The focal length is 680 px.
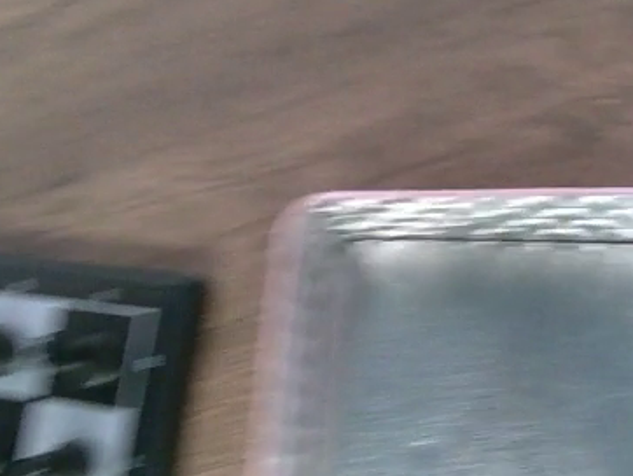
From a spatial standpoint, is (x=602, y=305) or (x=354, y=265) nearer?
(x=602, y=305)

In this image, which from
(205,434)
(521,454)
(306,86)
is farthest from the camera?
(306,86)

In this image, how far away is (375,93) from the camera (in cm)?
24.6

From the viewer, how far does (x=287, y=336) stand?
19.5 centimetres

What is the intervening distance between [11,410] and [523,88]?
20.1 cm

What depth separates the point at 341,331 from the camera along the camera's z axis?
0.224 m

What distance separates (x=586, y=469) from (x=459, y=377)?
47mm

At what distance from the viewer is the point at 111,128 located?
270 millimetres

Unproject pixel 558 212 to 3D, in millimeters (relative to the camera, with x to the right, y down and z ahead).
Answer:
(68, -7, 187)

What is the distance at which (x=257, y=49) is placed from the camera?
263 millimetres

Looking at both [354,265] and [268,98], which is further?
[268,98]

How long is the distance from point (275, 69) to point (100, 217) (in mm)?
84

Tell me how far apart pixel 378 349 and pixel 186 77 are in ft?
0.418

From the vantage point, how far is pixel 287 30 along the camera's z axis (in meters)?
0.262

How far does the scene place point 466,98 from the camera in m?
0.236

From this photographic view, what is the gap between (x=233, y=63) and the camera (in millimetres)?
264

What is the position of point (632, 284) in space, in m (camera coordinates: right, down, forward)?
(0.098, 0.014, 0.203)

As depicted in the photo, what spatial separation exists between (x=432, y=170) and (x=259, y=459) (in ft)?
0.366

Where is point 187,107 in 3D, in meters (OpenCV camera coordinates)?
(-0.047, -0.048, 0.264)

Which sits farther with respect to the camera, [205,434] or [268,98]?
[268,98]

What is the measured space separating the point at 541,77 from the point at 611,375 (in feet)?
0.337

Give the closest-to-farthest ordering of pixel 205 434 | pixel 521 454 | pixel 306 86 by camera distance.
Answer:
pixel 521 454 < pixel 205 434 < pixel 306 86

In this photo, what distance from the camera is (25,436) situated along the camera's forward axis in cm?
22.4
